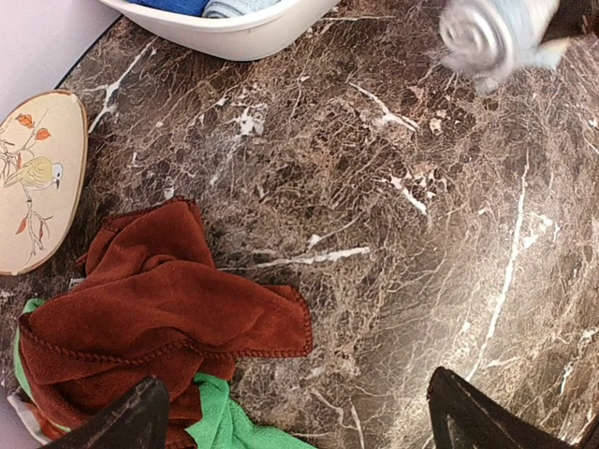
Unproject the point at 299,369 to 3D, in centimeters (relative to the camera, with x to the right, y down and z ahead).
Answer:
(0.5, 10.7, 22.2)

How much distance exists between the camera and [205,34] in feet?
0.666

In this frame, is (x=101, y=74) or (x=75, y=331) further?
(x=101, y=74)

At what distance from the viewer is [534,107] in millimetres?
245

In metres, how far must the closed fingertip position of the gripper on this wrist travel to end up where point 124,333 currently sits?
0.122

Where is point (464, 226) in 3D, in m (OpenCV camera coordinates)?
(0.138, 0.001, 0.232)

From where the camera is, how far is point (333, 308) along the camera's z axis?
0.750 feet

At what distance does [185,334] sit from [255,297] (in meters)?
0.054

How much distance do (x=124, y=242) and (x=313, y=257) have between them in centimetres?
13.9

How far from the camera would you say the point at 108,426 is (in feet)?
0.198

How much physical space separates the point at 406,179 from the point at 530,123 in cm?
15.6

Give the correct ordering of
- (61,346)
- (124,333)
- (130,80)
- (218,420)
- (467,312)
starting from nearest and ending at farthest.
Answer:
(61,346) < (124,333) < (218,420) < (467,312) < (130,80)

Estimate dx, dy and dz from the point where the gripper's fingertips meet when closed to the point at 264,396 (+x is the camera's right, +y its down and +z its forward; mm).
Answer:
(-23, 75, 128)

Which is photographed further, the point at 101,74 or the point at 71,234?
the point at 101,74

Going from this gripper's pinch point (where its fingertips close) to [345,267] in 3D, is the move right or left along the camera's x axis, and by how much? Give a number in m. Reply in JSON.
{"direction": "right", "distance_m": 0.037}

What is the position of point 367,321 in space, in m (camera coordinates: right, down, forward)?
(0.056, 0.070, 0.225)

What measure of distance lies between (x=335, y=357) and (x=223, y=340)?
83 millimetres

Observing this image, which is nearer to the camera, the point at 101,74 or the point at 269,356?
the point at 269,356

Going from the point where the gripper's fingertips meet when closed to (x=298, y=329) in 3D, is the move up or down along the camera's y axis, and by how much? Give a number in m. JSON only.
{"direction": "down", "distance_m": 0.020}

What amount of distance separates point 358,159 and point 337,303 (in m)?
0.112

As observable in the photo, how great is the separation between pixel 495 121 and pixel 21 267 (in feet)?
1.519

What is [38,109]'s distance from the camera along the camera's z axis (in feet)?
0.862

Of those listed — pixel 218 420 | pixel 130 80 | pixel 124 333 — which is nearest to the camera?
pixel 124 333

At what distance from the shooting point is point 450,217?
0.768 ft

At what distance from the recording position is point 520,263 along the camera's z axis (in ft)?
0.730

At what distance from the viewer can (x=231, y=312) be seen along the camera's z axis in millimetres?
212

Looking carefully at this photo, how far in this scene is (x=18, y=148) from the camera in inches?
10.46
